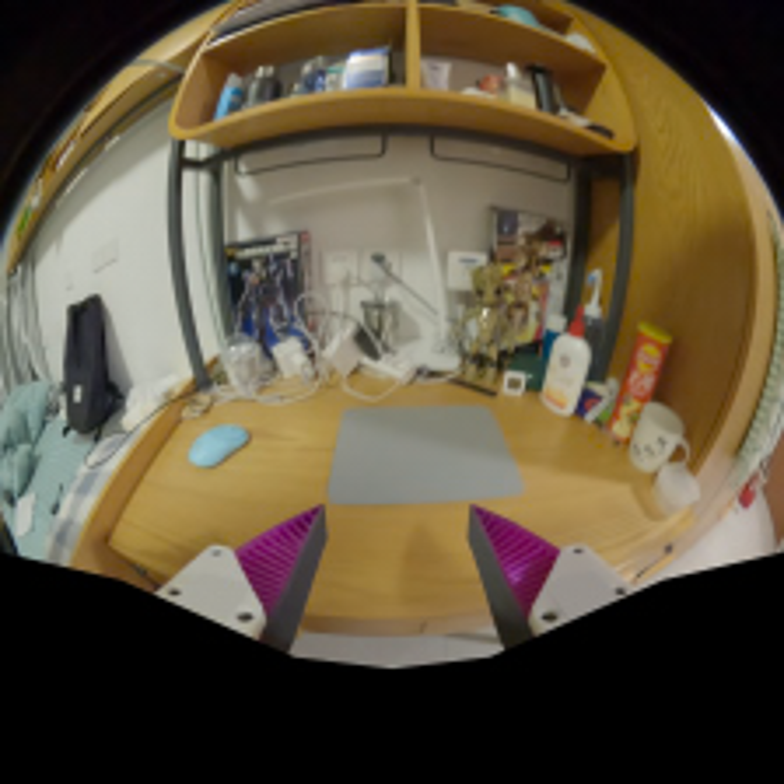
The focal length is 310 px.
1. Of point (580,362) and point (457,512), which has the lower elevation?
Point (457,512)
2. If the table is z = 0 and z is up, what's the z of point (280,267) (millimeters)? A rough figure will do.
233 mm
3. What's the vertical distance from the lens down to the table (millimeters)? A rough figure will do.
313 mm
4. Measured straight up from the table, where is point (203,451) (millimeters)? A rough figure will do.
24 mm
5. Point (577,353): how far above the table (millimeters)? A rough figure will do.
129 mm
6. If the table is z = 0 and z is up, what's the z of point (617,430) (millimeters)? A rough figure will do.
20 mm
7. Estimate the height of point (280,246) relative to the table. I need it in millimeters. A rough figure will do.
281 mm
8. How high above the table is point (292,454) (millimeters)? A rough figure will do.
0 mm
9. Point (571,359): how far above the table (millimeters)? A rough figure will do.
115 mm
